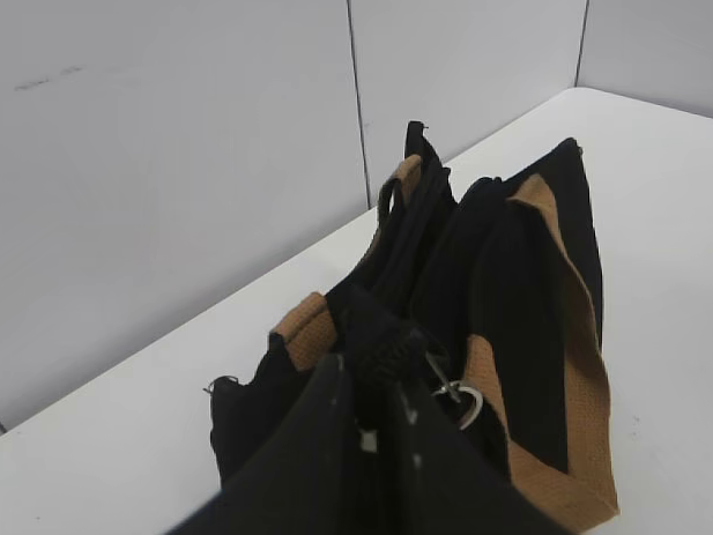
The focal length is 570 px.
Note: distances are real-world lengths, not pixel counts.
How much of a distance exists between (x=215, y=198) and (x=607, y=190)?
1.257 ft

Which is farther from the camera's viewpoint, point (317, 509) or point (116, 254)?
point (116, 254)

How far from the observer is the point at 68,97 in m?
0.367

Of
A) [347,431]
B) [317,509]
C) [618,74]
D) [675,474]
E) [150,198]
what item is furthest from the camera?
[618,74]

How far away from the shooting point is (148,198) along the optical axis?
0.437m

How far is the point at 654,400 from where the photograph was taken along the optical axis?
1.250ft

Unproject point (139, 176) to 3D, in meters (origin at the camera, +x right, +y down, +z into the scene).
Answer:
(-0.162, -0.068, 0.424)

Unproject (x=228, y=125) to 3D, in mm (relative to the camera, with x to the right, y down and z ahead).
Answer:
(-103, -114, 454)

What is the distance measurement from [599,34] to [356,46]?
1.303ft

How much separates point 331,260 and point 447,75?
24.8 cm

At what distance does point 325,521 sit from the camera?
2.58 inches

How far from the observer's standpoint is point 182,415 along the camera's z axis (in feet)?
1.306

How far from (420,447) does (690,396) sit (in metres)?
0.371

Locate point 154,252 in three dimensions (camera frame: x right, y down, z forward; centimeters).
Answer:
(-16.5, -1.2, 46.3)

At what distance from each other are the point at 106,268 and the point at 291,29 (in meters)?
0.239

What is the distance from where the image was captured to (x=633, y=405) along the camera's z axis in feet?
1.248

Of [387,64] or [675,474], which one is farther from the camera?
[387,64]

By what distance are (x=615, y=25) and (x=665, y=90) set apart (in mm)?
102

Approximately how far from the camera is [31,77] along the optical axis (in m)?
0.347

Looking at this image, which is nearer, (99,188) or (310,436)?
(310,436)

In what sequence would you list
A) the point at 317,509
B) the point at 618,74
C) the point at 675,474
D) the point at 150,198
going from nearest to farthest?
the point at 317,509 → the point at 675,474 → the point at 150,198 → the point at 618,74

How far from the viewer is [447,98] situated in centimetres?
62.3

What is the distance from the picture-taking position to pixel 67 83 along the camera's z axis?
14.26 inches
